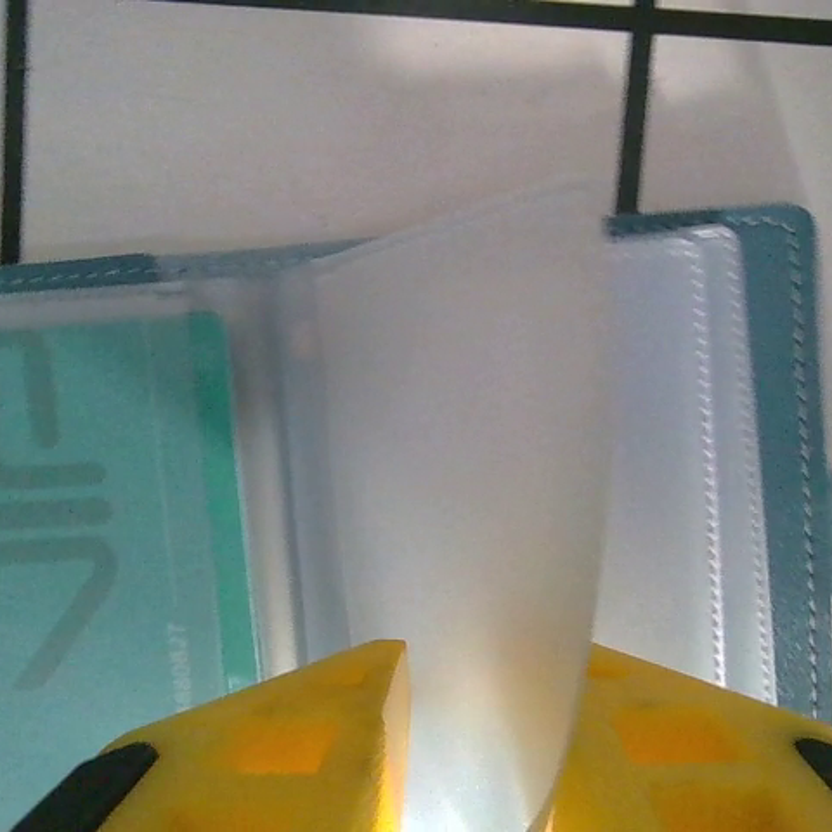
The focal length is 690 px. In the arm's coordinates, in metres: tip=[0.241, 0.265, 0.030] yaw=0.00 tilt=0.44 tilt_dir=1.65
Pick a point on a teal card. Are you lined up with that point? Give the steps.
Teal card: at (77, 503)
Going straight down, the gripper lands at: (470, 675)
Gap right in the picture: about -0.061 m
Gap up in the picture: about 0.023 m
Picture right, in the arm's axes = (cos(yaw), sin(yaw)) = (cos(0.00), sin(0.00)) = (1.000, 0.000)
Picture up, in the arm's axes = (-sin(yaw), cos(yaw)) = (0.000, 1.000)
Move = gap right * picture right + gap up * picture up = -0.061 * (1.000, 0.000) + 0.023 * (0.000, 1.000) = (-0.061, 0.023) m
Goal = tip + move = (0.241, 0.265) + (-0.061, 0.023) = (0.180, 0.288) m
Distance to move = sqrt((-0.061)^2 + 0.023^2) = 0.065 m
Lined up (within 0.02 m)? 0.065 >= 0.02, so no
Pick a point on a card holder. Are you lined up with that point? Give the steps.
Card holder: at (777, 435)
Going straight down, the gripper lands at: (470, 675)
Gap right in the picture: about 0.049 m
Gap up in the picture: about 0.031 m
Picture right, in the arm's axes = (cos(yaw), sin(yaw)) = (cos(0.00), sin(0.00)) = (1.000, 0.000)
Picture up, in the arm's axes = (-sin(yaw), cos(yaw)) = (0.000, 1.000)
Move = gap right * picture right + gap up * picture up = 0.049 * (1.000, 0.000) + 0.031 * (0.000, 1.000) = (0.049, 0.031) m
Goal = tip + move = (0.241, 0.265) + (0.049, 0.031) = (0.290, 0.296) m
Distance to move = sqrt(0.049^2 + 0.031^2) = 0.058 m
Lined up (within 0.02 m)? 0.058 >= 0.02, so no
